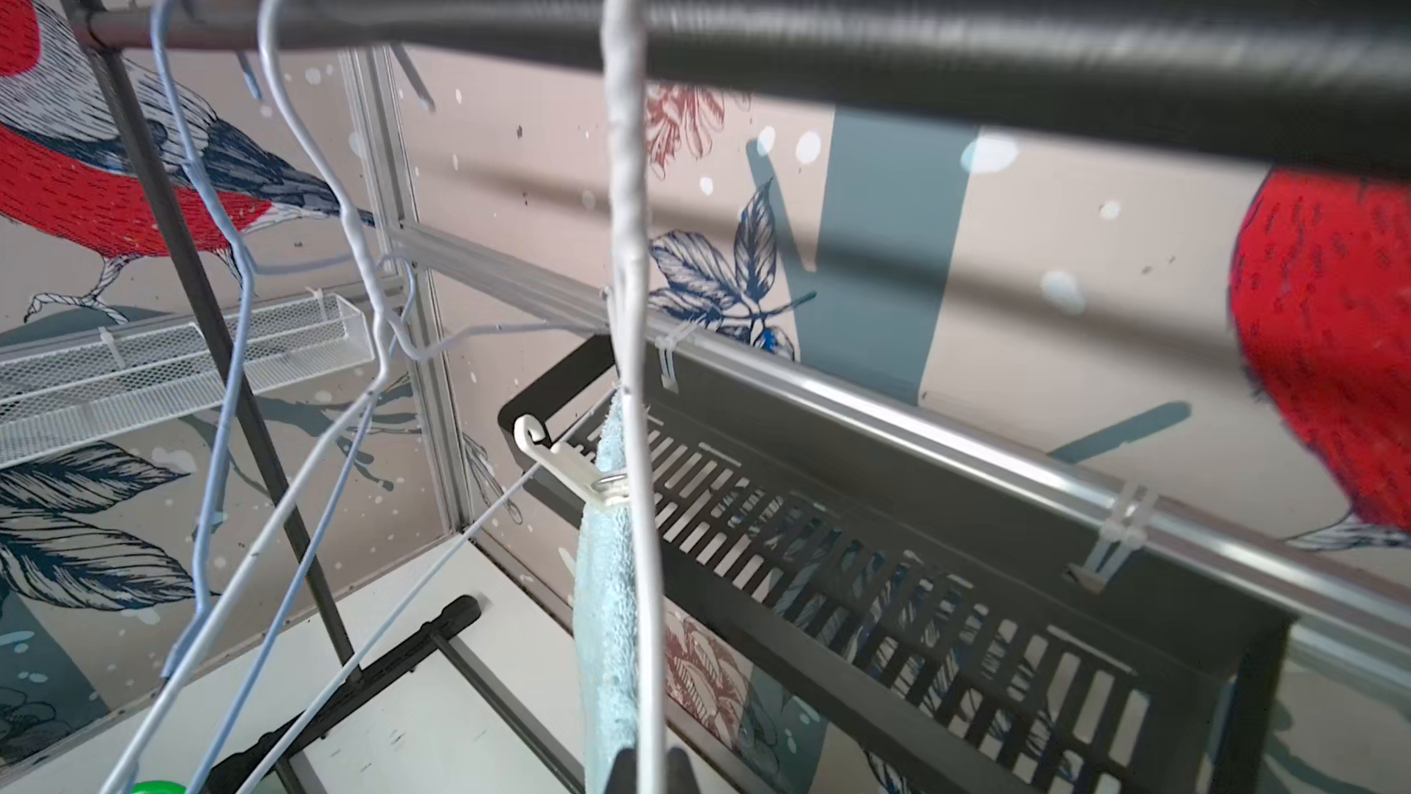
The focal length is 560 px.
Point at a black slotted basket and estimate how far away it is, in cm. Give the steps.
Location: (1066, 709)
Edges: (881, 759), (995, 489)
Size in pixels = √((995 − 881)² + (759 − 489)²) = 293 px
True size ≈ 13.8 cm
Depth = focal length × true size / size in pixels = 560 × 13.8 / 293 = 26.4 cm
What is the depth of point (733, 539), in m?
0.355
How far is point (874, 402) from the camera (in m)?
0.330
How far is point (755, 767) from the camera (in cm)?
60.4
